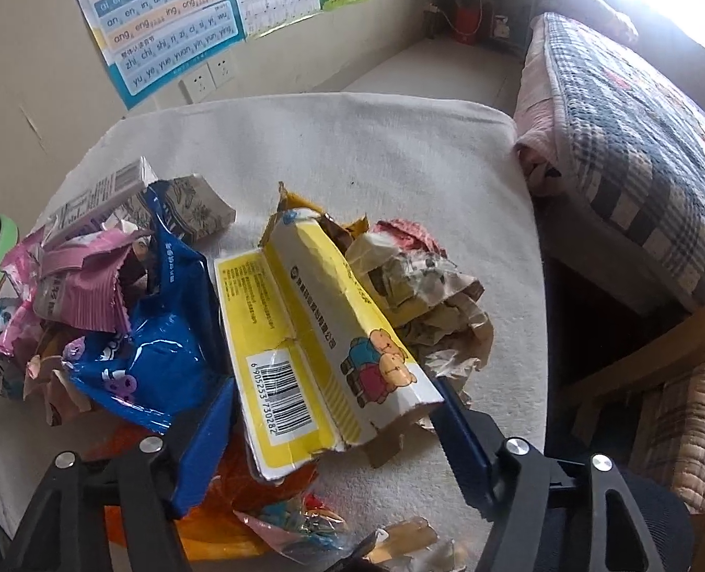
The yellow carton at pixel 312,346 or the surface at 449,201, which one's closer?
The closer one is the yellow carton at pixel 312,346.

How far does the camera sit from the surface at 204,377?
Looks like 11.5 cm.

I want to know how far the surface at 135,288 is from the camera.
Maybe 11.1 cm.

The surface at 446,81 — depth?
I'd say 124.3 cm.

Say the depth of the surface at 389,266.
Depth: 13.2 cm.

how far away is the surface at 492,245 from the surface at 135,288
Around 21.1 cm, point to point.

